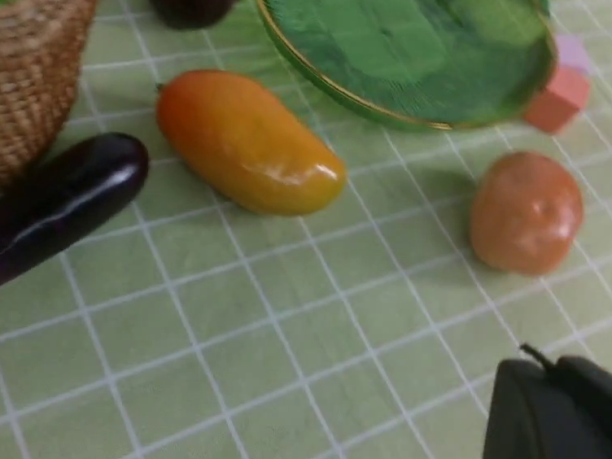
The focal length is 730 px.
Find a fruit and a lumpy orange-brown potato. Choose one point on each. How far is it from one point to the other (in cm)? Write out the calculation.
Fruit: at (242, 142), depth ≈ 39.6 cm
Lumpy orange-brown potato: at (529, 209), depth ≈ 43.4 cm
Difference in the image plane ≈ 17.2 cm
Depth difference = 43.4 - 39.6 = 3.8 cm
Straight-line distance = sqrt(difference in the image plane^2 + depth difference^2) = sqrt(17.2^2 + 3.8^2) = 17.6 cm
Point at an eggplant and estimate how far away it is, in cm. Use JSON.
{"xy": [73, 193], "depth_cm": 36.2}
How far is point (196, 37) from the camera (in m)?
0.479
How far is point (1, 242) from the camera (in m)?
0.341
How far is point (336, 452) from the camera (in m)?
0.392
